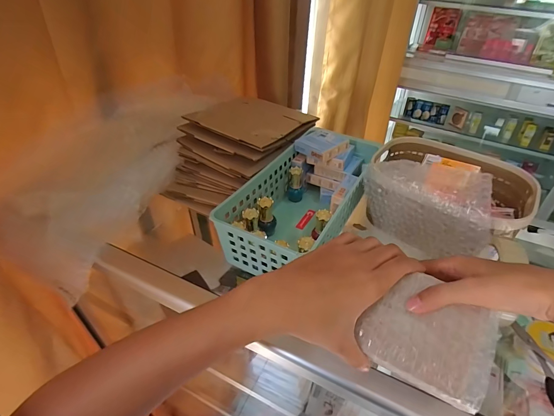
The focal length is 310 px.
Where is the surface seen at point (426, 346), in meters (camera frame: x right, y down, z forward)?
(0.124, 0.114, 0.248)

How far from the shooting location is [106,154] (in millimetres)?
599

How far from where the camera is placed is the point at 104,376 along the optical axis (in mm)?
248

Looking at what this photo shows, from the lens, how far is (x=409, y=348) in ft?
0.822

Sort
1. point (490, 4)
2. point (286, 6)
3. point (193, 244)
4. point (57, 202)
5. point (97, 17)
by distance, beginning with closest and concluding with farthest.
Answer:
point (57, 202), point (97, 17), point (286, 6), point (193, 244), point (490, 4)

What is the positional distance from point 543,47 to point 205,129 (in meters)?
1.781

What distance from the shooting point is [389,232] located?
447mm

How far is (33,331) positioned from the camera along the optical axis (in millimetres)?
552

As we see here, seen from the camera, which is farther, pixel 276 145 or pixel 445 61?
pixel 445 61

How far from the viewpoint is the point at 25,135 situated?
0.507m

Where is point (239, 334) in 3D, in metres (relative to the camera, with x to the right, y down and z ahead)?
(-0.027, 0.093, 0.233)

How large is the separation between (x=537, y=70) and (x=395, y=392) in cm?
161.3

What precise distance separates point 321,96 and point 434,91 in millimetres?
895

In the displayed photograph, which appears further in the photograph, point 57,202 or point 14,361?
point 14,361

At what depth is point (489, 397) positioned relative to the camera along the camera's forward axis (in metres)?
0.452

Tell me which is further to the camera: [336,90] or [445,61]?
[445,61]

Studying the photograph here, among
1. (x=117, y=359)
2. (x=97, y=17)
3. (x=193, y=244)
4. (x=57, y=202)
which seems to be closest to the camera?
(x=117, y=359)

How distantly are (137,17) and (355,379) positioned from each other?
66.3 centimetres

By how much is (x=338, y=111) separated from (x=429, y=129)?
931mm

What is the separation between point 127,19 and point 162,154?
248mm

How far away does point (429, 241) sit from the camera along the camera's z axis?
0.394 metres

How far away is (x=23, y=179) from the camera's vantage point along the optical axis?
1.632 feet

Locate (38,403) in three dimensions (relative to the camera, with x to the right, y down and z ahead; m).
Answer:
(-0.179, 0.148, 0.251)
